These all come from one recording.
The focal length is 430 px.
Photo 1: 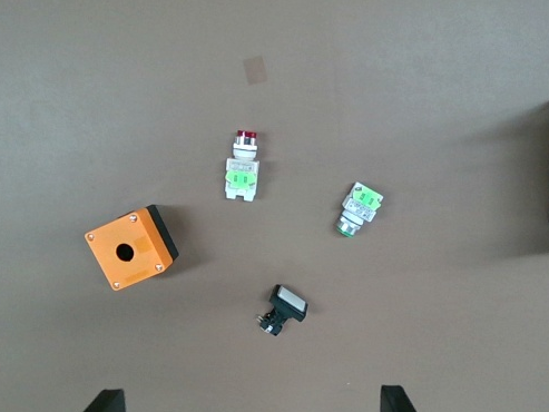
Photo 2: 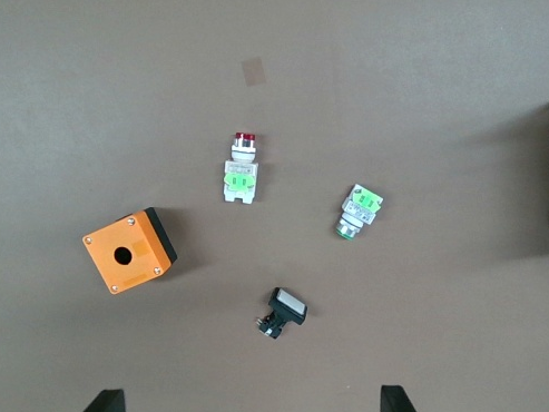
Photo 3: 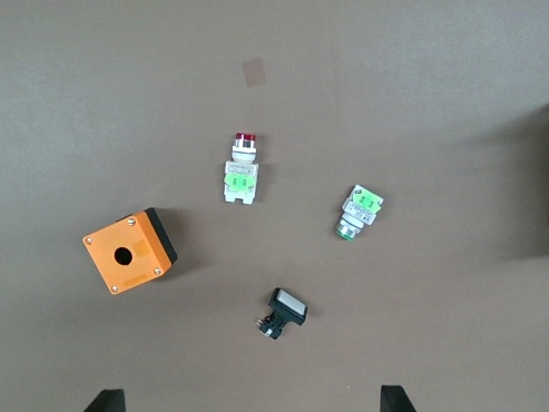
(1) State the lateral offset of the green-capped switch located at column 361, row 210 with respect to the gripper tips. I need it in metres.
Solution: Right 0.103 m.
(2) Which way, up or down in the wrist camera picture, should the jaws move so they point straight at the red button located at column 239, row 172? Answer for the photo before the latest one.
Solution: Up.
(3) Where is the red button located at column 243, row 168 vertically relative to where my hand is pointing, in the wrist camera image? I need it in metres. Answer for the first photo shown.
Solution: Up 0.109 m.
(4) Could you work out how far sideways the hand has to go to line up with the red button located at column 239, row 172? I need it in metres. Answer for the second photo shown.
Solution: Left 0.041 m.
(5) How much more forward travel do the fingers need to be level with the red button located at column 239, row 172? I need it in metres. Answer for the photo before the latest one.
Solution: 0.357 m.
